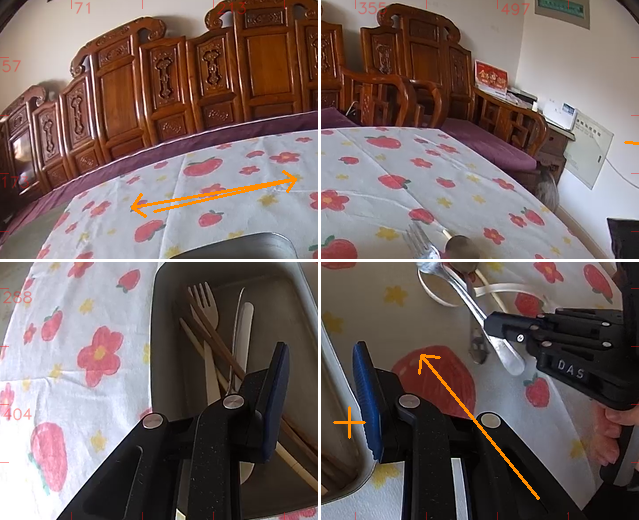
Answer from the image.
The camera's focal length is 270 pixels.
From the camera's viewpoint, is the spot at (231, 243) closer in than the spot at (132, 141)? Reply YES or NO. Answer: YES
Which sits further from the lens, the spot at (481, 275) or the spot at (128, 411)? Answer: the spot at (481, 275)
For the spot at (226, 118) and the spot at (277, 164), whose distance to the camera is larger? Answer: the spot at (226, 118)
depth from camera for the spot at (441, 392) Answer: 184 mm
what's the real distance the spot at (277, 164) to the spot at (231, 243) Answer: 277 mm
